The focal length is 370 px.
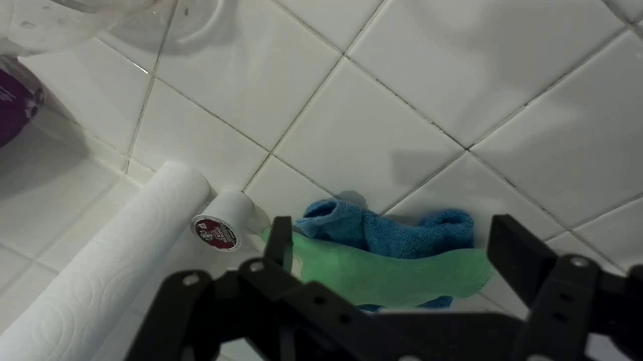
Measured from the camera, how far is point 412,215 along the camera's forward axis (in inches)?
12.58

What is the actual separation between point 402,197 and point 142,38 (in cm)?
23.7

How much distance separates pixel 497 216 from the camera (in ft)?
0.506

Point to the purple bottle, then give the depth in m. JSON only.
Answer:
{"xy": [12, 107], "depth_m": 0.309}

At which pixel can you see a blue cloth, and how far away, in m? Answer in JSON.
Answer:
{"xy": [417, 235], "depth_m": 0.294}

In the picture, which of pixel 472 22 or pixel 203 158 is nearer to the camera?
pixel 472 22

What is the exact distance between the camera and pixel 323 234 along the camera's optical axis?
323mm

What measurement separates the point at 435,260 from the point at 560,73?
0.151 metres

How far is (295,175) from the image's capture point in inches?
12.79

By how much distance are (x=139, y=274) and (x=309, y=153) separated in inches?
6.47

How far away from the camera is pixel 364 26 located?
8.98 inches

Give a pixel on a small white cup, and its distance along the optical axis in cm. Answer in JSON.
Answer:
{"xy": [226, 213], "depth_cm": 32.6}

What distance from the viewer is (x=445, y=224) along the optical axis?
294mm

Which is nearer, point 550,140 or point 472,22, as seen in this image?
point 472,22

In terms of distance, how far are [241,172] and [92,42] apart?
0.155 m

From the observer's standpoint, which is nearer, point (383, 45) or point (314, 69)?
point (383, 45)

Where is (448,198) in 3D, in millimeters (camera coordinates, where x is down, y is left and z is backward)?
(13, -100, -297)

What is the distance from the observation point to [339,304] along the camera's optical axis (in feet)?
0.296

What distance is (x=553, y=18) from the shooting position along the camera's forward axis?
19.9 cm

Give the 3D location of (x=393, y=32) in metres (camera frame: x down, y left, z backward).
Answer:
(-0.092, -0.042, -0.226)
